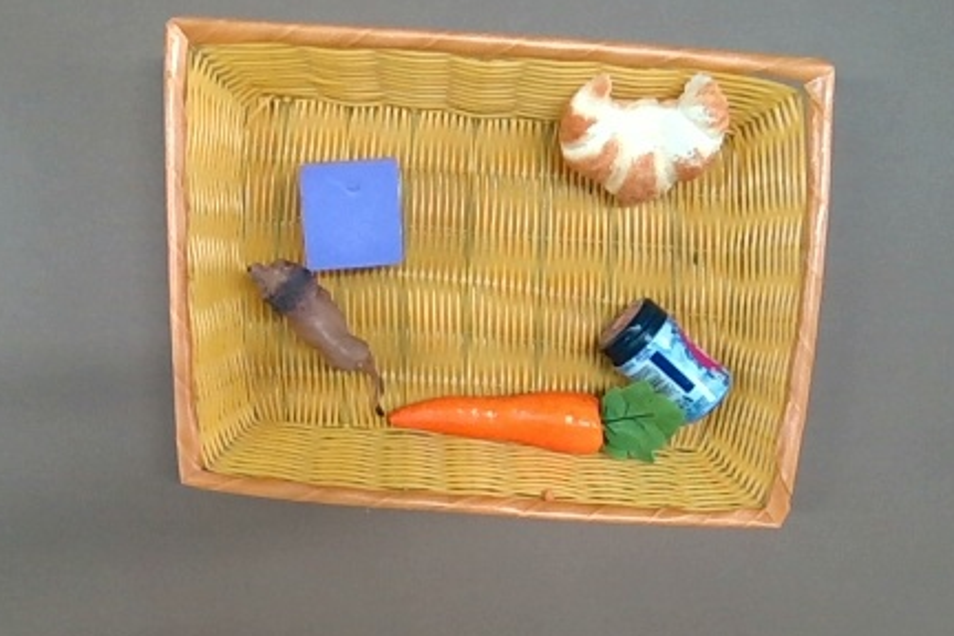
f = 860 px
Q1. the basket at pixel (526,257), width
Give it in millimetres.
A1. ~394 mm

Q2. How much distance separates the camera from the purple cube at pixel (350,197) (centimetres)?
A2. ~50.9 cm

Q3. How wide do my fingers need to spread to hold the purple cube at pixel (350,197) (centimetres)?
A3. ~5.8 cm

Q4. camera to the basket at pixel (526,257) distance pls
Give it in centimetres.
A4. ~57.6 cm

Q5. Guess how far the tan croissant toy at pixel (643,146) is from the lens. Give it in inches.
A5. ~20.0 in

